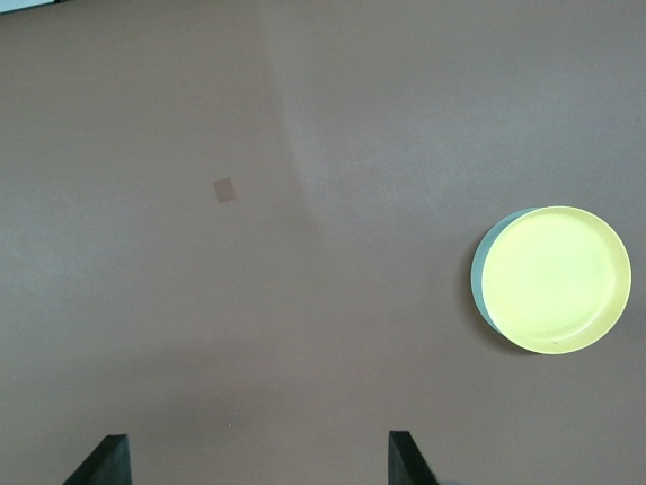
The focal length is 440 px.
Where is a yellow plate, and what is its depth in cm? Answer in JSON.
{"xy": [557, 267], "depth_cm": 56.6}
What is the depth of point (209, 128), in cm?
57.0
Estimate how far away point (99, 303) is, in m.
0.589
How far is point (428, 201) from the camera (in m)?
0.571
